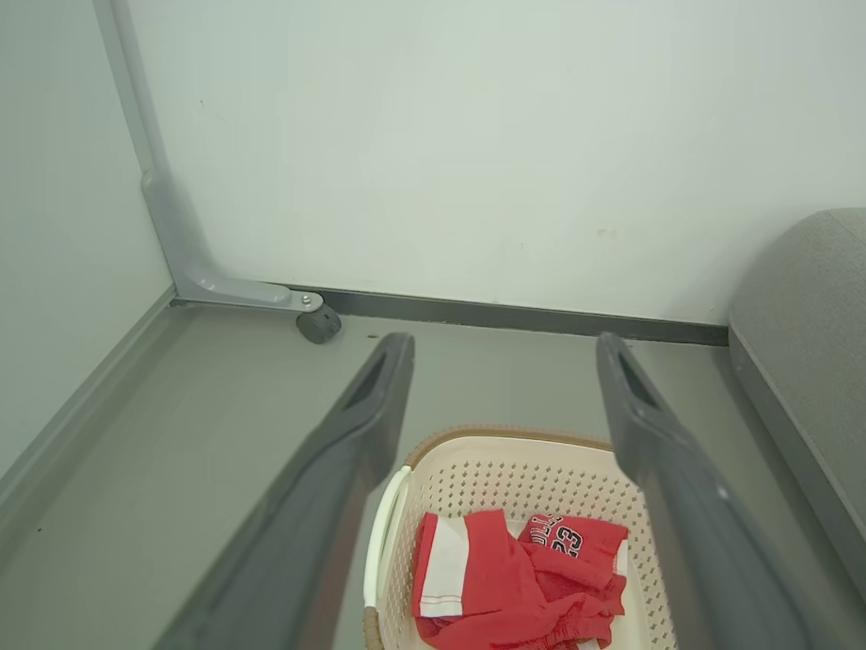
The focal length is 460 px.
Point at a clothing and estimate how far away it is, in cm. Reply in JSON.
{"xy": [492, 604], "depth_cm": 42.0}
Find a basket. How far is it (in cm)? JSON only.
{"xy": [525, 472], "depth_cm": 47.6}
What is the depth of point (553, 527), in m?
0.49
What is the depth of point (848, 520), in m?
0.48
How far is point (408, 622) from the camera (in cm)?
42.3
